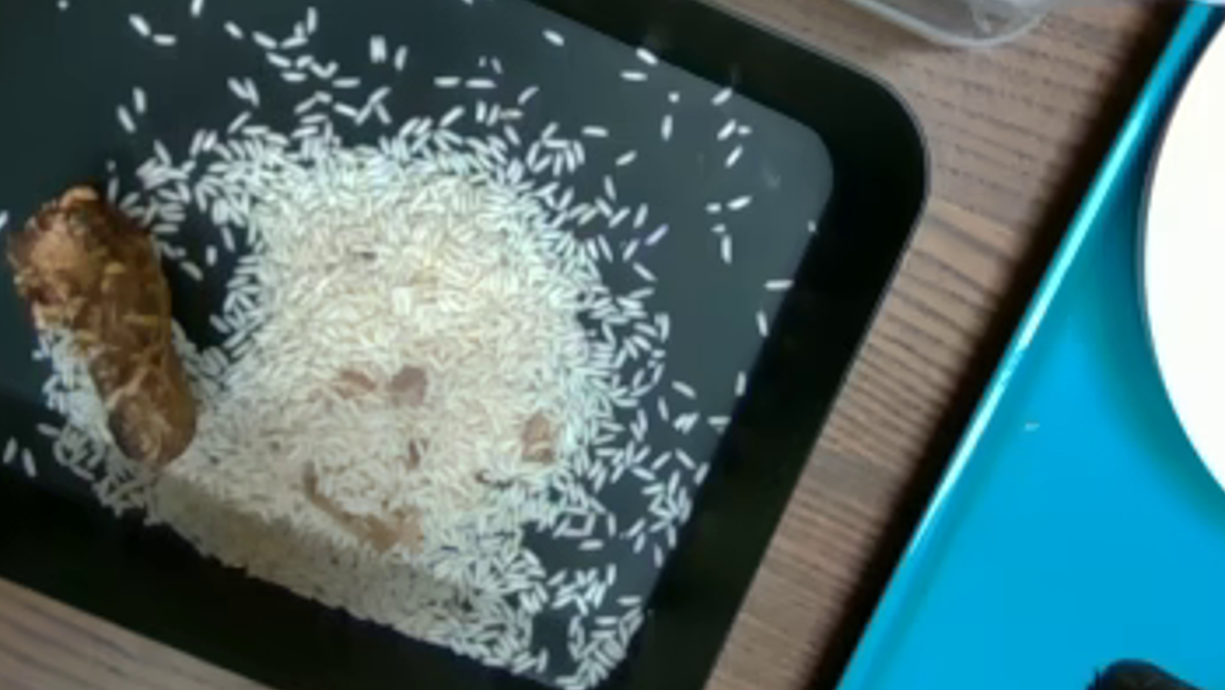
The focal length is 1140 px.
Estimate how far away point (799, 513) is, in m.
0.307
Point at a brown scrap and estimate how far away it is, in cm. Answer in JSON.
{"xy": [82, 250], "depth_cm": 26.9}
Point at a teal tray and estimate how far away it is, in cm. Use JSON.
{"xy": [1083, 562], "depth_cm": 30.9}
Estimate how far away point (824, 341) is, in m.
0.284
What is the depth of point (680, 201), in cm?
29.5
